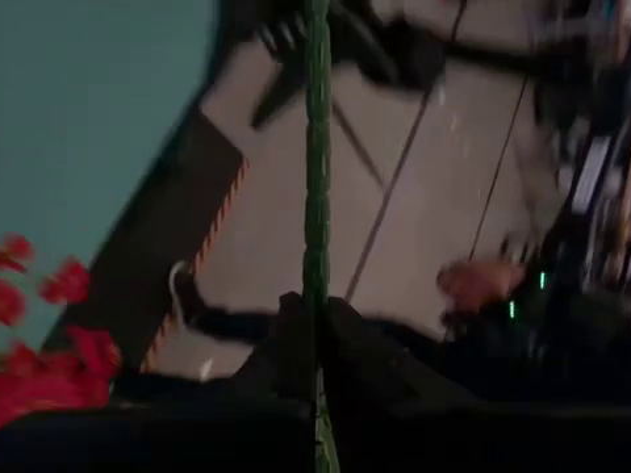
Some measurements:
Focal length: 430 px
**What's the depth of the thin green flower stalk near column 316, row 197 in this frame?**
Around 0.4 feet.

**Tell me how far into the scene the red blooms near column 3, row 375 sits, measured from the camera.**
Around 1.4 feet.

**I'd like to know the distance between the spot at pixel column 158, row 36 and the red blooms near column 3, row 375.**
Around 1.4 feet.

